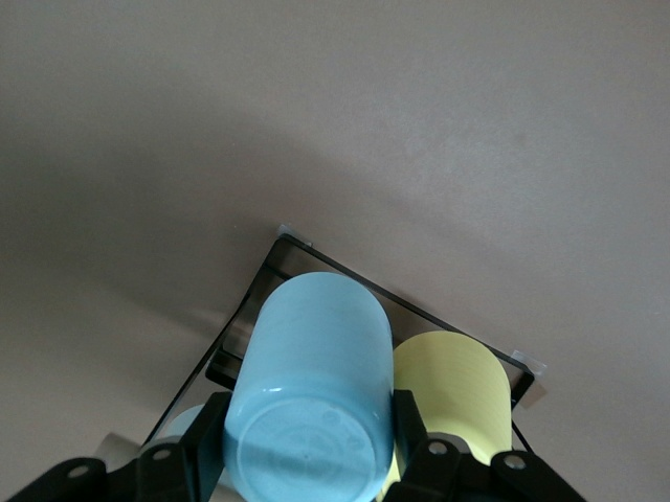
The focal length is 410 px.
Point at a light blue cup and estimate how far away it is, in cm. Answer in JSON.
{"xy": [310, 429], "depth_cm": 12.9}
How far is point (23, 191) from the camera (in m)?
0.296
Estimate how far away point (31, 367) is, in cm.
33.3
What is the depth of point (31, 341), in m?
0.327
